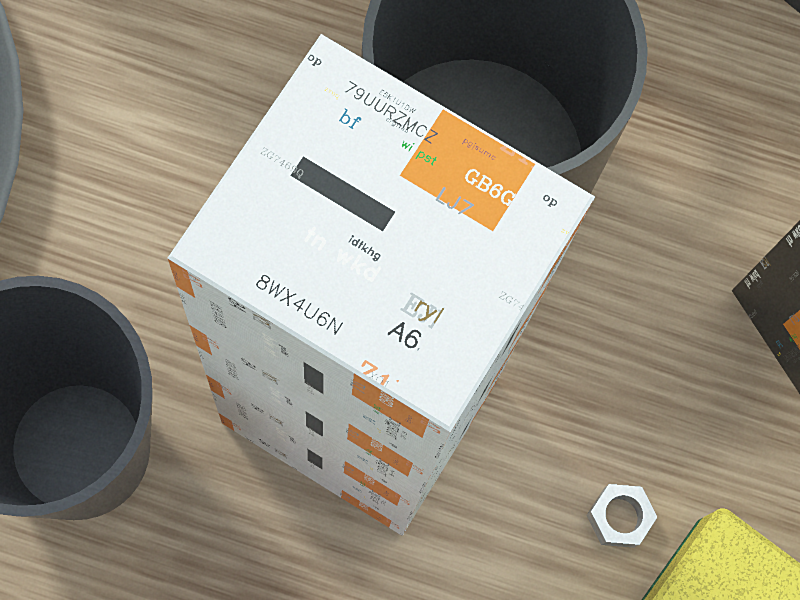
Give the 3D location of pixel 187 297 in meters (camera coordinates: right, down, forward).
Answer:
(-0.050, -0.001, 0.380)

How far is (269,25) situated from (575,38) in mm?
119

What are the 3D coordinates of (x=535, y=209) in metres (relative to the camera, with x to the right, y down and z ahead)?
(0.030, -0.020, 0.358)

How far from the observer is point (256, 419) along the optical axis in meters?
0.495

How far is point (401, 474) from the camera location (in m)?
0.432

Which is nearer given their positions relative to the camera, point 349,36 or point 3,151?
point 3,151

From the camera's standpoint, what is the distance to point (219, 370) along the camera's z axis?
45.0 centimetres

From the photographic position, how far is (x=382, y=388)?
34.7 cm

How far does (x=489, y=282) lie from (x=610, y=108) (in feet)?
0.602

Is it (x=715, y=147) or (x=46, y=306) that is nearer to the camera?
(x=46, y=306)

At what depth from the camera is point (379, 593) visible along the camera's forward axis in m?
0.539

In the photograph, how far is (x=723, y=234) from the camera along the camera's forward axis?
0.577 m

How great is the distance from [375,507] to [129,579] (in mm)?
87

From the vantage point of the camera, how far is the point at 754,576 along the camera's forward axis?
1.701 ft

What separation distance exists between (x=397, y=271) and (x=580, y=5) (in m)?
0.190

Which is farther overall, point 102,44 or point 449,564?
point 102,44

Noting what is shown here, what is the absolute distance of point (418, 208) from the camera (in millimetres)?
357
